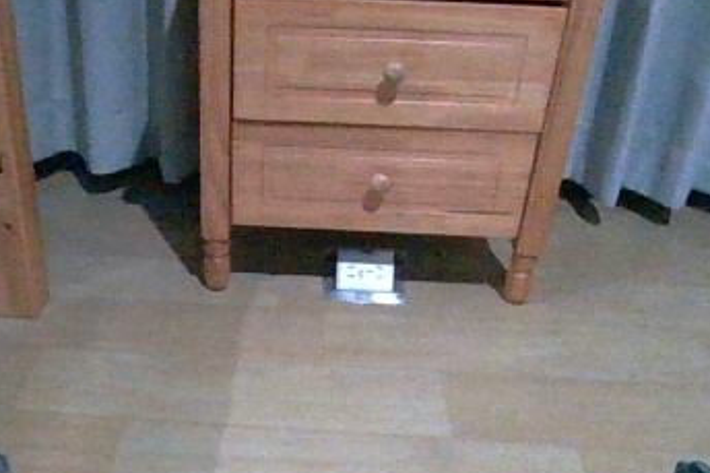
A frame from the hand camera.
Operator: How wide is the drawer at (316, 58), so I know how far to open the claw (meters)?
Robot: About 0.14 m.
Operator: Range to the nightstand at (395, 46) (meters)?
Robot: About 0.94 m.
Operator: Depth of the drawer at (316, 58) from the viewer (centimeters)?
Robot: About 95 cm.
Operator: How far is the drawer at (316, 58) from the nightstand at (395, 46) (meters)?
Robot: About 0.09 m.
